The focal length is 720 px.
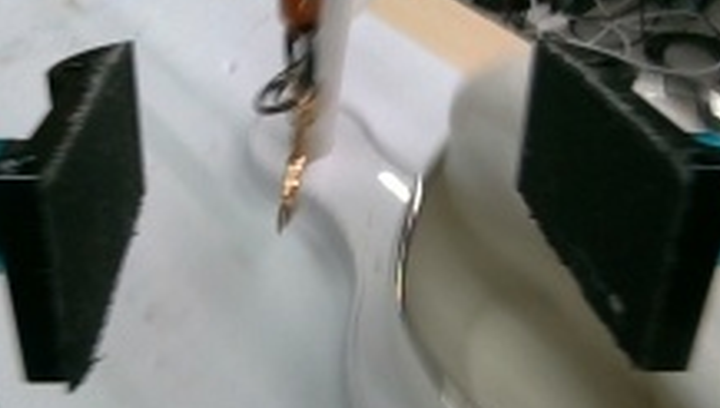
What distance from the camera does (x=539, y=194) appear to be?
0.111 meters

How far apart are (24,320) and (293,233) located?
23.3 cm

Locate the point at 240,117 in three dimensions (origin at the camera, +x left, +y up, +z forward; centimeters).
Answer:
(5.9, 4.3, 35.1)

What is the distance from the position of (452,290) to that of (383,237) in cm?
7.5

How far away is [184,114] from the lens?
1.142ft

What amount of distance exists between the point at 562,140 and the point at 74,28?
0.346 meters

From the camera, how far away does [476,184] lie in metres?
0.225

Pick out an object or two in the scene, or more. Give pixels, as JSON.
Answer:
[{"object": "glossy white bowl", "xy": [499, 399]}]

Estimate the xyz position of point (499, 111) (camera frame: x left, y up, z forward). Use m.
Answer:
(-0.042, 0.029, 0.227)

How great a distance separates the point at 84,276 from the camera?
84mm

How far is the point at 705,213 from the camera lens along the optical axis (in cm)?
7.9

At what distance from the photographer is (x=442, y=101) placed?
376 millimetres

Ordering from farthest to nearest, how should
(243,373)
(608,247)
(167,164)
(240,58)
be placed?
(240,58) → (167,164) → (243,373) → (608,247)

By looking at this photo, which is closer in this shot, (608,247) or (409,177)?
(608,247)

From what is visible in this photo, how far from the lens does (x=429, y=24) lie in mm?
427

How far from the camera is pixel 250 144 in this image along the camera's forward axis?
0.324 m

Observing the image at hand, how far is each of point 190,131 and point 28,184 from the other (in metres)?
0.275

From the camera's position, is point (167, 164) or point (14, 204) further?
point (167, 164)
